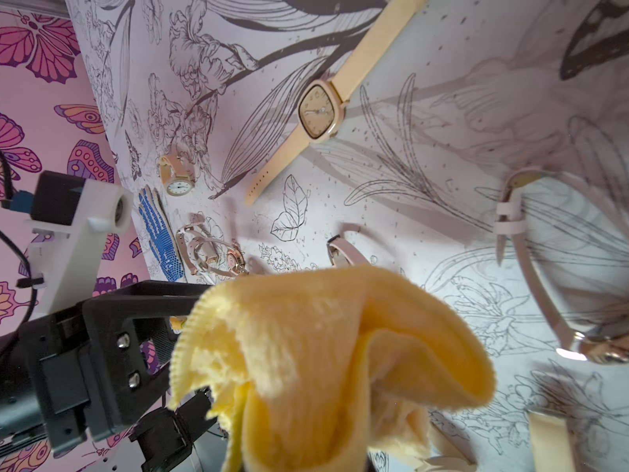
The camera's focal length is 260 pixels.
Out of the pale strap near (537, 290) and the blue dotted glove near (162, 236), closest to the camera is the pale strap.
The estimated depth of the square dial near (319, 113) from the camera is 17.9cm.
The camera sees the spot at (184, 72) at a depth of 28.5cm.
The depth at the spot at (538, 218) is 12.6cm.
The image puts the spot at (386, 227) at a depth of 17.8cm.
The range from the camera to the spot at (455, 58) is 12.8cm.
The distance from the camera to the spot at (30, 17) comes out to 50.9cm.
From the viewpoint of this photo, the spot at (329, 178) is 19.7cm away.
